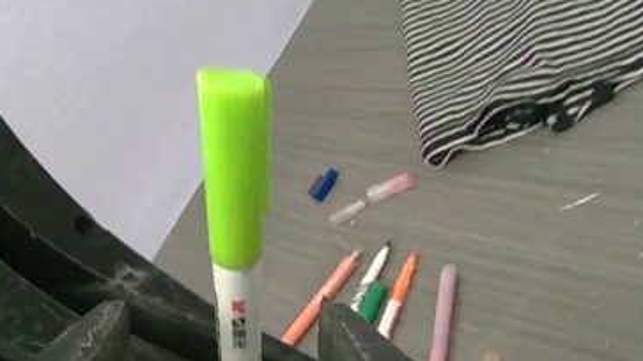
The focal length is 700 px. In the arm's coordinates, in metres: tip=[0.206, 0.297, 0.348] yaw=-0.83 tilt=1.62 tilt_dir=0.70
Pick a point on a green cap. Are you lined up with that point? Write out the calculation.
Green cap: at (234, 98)
Going straight down, the gripper lands at: (228, 320)
Offset right in the picture ≈ 0.034 m
Offset up in the picture ≈ 0.006 m
Picture right, in the arm's axes = (cos(yaw), sin(yaw)) = (cos(-0.83), sin(-0.83)) = (0.675, -0.738)
Picture up, in the arm's axes = (-sin(yaw), cos(yaw)) = (0.738, 0.675)
Move = offset right * picture right + offset up * picture up = 0.034 * (0.675, -0.738) + 0.006 * (0.738, 0.675) = (0.027, -0.021) m
New position = tip + move = (0.206, 0.297) + (0.027, -0.021) = (0.233, 0.276) m
Length of the move = sqrt(0.027^2 + (-0.021)^2) = 0.034 m
Lined up (within 0.02 m)? 0.034 >= 0.02, so no
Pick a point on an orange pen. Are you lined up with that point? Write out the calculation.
Orange pen: at (333, 284)
Going straight down, the gripper lands at: (228, 320)
Offset right in the picture ≈ -0.137 m, after correcting for the viewing angle (in raw pixels, the point is right of the landing spot)
Offset up in the picture ≈ 0.277 m
Picture right, in the arm's axes = (cos(yaw), sin(yaw)) = (cos(-0.83), sin(-0.83)) = (0.675, -0.738)
Picture up, in the arm's axes = (-sin(yaw), cos(yaw)) = (0.738, 0.675)
Move = offset right * picture right + offset up * picture up = -0.137 * (0.675, -0.738) + 0.277 * (0.738, 0.675) = (0.112, 0.288) m
New position = tip + move = (0.206, 0.297) + (0.112, 0.288) = (0.318, 0.585) m
Length of the move = sqrt(0.112^2 + 0.288^2) = 0.309 m
Lined up (within 0.02 m)? 0.309 >= 0.02, so no
